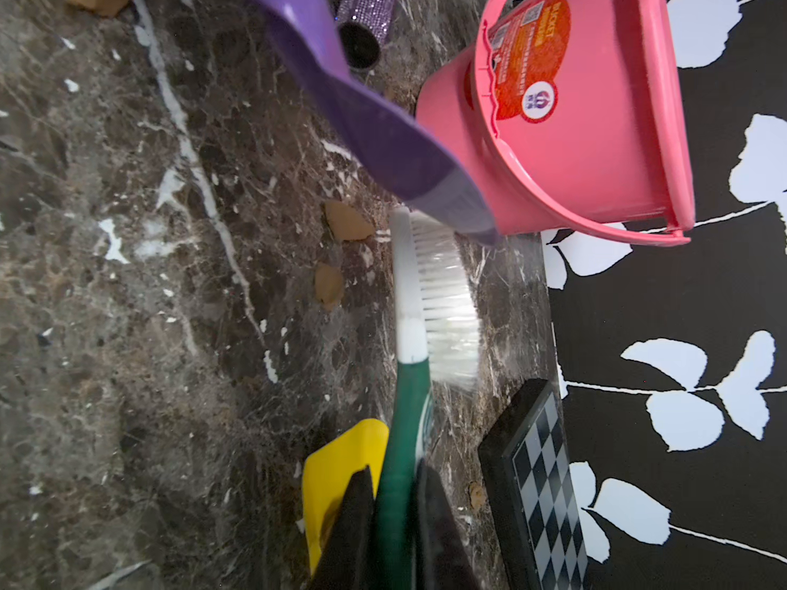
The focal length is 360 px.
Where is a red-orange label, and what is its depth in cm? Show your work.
Pixel: (528, 38)
Edge pixels: (522, 114), (532, 3)
Span in pixels = √((532 - 522)² + (114 - 3)²) = 111 px
True span ≈ 7.2 cm
Depth = focal length × true span / span in pixels = 360 × 7.2 / 111 = 23.4 cm
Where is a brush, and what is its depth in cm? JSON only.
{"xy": [436, 315], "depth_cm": 12.0}
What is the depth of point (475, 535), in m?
0.33
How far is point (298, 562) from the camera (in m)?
0.20
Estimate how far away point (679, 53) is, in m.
0.46
